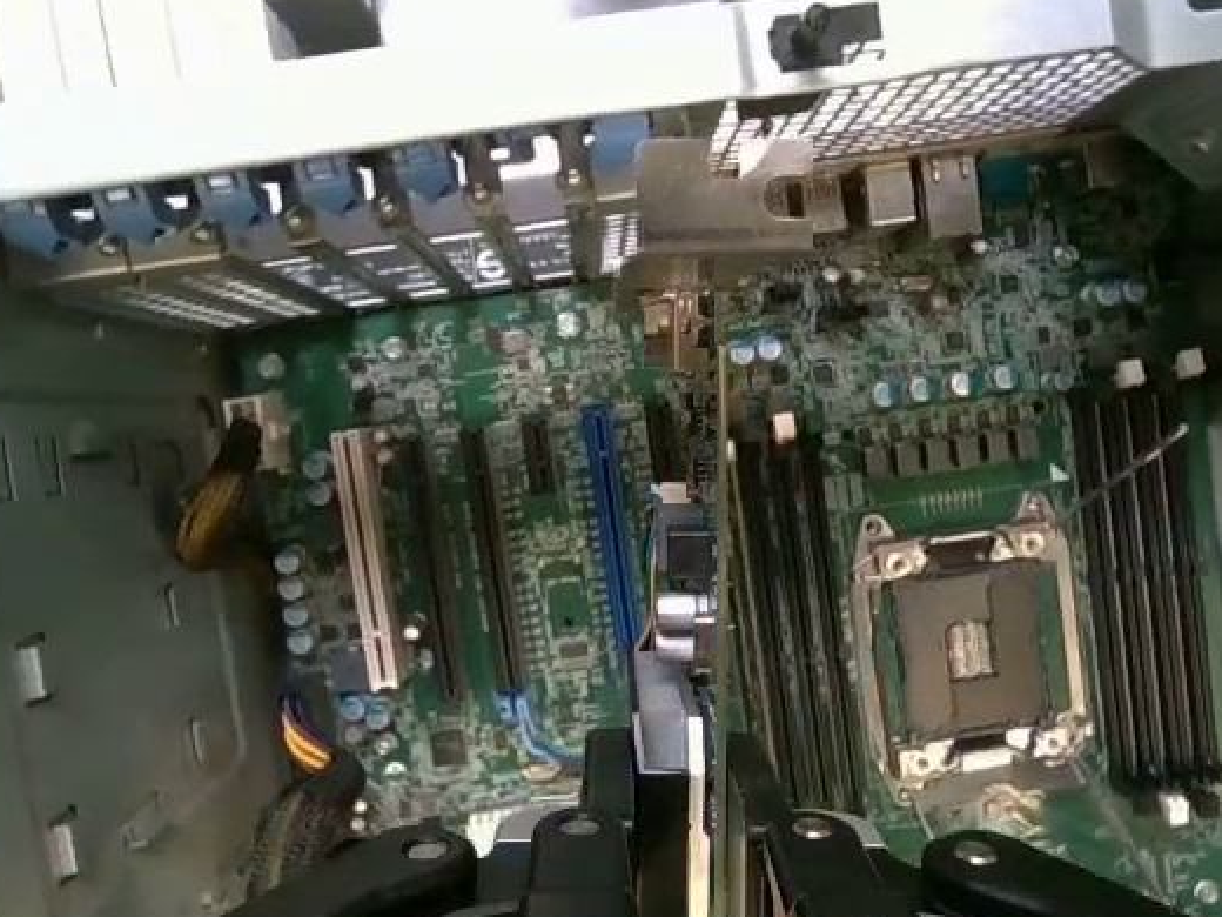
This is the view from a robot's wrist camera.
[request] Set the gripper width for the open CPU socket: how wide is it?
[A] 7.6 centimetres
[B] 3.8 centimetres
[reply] A
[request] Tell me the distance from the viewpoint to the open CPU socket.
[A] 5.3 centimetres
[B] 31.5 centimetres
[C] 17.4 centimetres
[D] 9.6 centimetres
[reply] B
